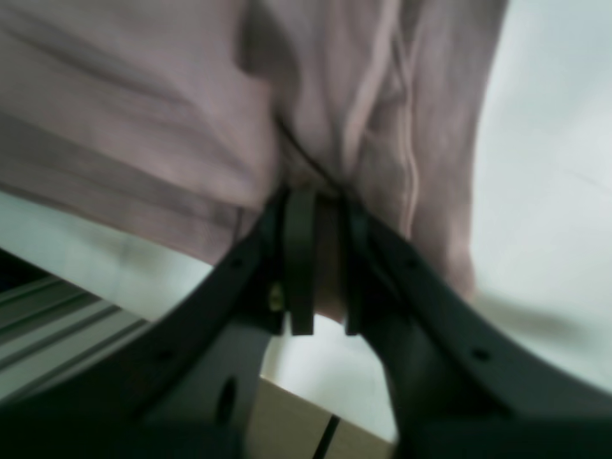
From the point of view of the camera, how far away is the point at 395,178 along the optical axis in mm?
119

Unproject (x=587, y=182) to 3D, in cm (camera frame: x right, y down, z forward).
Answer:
(9.3, -1.6, 11.0)

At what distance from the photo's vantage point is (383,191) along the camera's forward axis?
0.120 meters

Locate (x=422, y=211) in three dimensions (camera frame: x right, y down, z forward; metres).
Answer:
(0.040, -0.006, 0.118)

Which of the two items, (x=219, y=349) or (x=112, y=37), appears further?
(x=112, y=37)

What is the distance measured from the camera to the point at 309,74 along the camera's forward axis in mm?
122

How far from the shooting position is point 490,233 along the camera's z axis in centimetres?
12.6

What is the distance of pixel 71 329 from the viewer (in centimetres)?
27.5

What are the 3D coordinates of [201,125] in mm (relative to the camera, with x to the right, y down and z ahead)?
(-42, -42, 143)

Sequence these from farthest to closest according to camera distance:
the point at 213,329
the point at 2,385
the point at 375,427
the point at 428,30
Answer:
the point at 2,385 → the point at 375,427 → the point at 428,30 → the point at 213,329

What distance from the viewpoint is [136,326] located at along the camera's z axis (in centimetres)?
32.2

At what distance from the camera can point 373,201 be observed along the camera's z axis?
12.3 centimetres

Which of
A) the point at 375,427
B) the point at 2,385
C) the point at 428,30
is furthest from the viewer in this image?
the point at 2,385

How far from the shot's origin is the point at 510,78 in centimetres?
11.1

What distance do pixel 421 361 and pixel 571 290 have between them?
0.092 m

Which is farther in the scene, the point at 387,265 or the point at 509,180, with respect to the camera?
the point at 509,180

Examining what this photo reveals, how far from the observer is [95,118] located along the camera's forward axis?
16.0 centimetres

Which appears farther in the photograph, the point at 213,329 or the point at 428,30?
the point at 428,30

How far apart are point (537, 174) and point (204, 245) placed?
13.1 cm

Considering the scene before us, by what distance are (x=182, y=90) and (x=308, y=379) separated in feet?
0.451

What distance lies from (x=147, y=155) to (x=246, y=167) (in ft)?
0.161

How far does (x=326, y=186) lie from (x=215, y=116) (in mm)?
51

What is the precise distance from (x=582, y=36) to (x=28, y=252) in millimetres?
297
